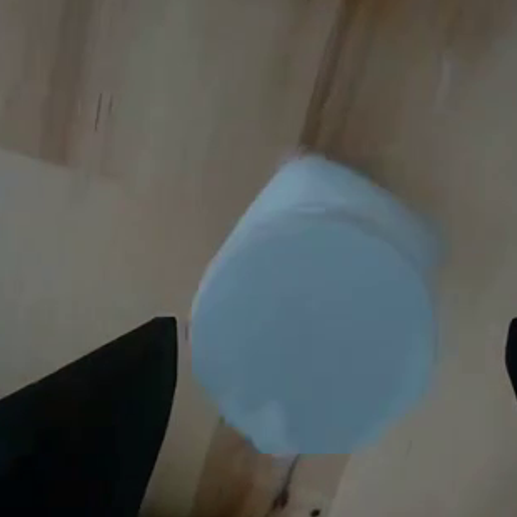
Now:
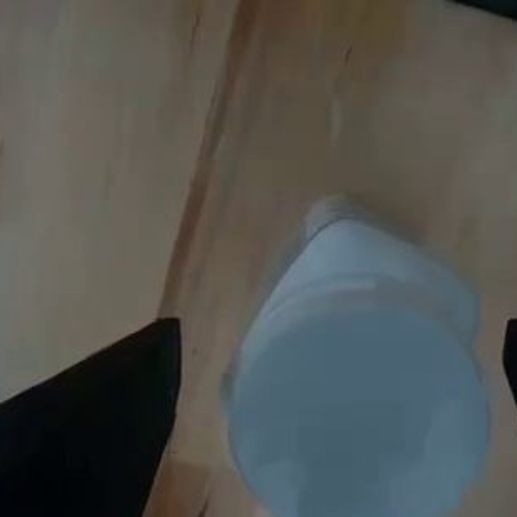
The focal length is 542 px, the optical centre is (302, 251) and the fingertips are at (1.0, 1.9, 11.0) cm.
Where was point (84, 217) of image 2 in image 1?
[190, 173]
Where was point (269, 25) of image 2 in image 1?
out of view
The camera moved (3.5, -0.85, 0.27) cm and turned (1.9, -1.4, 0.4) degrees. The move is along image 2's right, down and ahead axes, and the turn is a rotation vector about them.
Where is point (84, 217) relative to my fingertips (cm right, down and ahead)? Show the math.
Match in image 1: (190, 173)
Lens distortion: small
Corrected for the turn = (190, 173) rotated by (-1.9, 1.4, -0.4) degrees = (204, 192)
Shift in x = 204 − 84 = 120 px
Pixels from centre = 204 − 302 = -98 px
Depth = (focal length × move right − pixels from centre × move ahead) ÷ shift = (542 × 3.5 − (-98) × 0.27) ÷ 120 = (1897 − (-26.46)) ÷ 120 = 1923.46 ÷ 120 = 16.0 cm
Right of the camera = (x − centre x) × depth ÷ focal length = (84 − 302) × 16.0 ÷ 542 = -6.4 cm
Down from the camera = (y − centre y) × depth ÷ focal length = (217 − 251) × 16.0 ÷ 542 = -1.0 cm
Offset = (right, down, depth) − fingertips = (-6.4, -1.0, 16.0) − (1.0, 1.9, 11.0) = (-7.4, -2.9, 5.0) cm
Would the fingertips close on that exact spot? no
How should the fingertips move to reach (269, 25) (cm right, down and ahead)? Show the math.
Match in image 1: out of view, so can't triangulate
Depth ≈ 14.8 cm
Right of the camera = (x − centre x) × depth ÷ focal length = (269 − 302) × 14.8 ÷ 542 = -0.9 cm
Down from the camera = (y − centre y) × depth ÷ focal length = (25 − 251) × 14.8 ÷ 542 = -6.2 cm
Offset = (right, down, depth) − fingertips = (-0.9, -6.2, 14.8) − (1.0, 1.9, 11.0) = (-1.9, -8.1, 3.8) cm
Would the fingertips close on that exact spot? no
